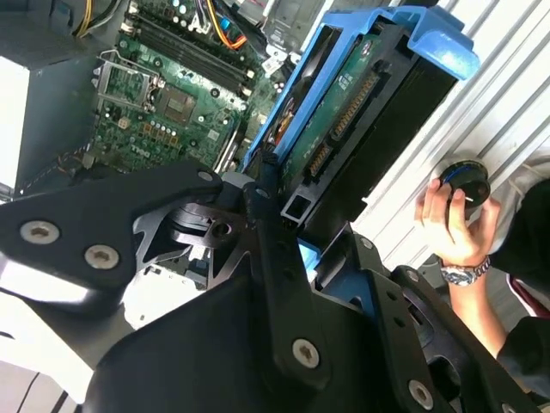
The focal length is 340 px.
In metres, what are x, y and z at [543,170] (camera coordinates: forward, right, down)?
(0.690, 0.553, -0.070)

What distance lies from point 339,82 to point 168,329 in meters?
0.104

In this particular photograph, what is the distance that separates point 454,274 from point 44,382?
139.4 centimetres

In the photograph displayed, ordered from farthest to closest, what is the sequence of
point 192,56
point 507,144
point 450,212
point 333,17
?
point 507,144
point 450,212
point 192,56
point 333,17

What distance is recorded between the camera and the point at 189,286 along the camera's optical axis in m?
0.378

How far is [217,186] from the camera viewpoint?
0.111 m

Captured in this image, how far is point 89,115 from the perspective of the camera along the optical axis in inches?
17.29

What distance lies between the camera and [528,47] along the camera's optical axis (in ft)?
1.293

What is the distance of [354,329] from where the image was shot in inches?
3.30

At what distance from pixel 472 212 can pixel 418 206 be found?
0.226ft

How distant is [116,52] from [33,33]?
79 mm

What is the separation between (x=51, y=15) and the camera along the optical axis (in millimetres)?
392

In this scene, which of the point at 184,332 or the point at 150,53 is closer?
the point at 184,332

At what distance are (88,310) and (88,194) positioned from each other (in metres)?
0.029

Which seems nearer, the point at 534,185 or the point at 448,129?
the point at 448,129

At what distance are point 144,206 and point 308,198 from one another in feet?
0.193

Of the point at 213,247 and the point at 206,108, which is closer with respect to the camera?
the point at 213,247

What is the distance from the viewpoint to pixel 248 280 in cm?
8.3

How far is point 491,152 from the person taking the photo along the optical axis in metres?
0.463

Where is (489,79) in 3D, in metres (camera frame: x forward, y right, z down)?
(0.415, 0.266, -0.154)

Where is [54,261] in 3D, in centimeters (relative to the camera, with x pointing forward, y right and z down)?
(6.1, -4.0, 1.0)

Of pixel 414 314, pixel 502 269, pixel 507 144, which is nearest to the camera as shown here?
pixel 414 314

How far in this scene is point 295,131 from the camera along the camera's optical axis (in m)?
0.149
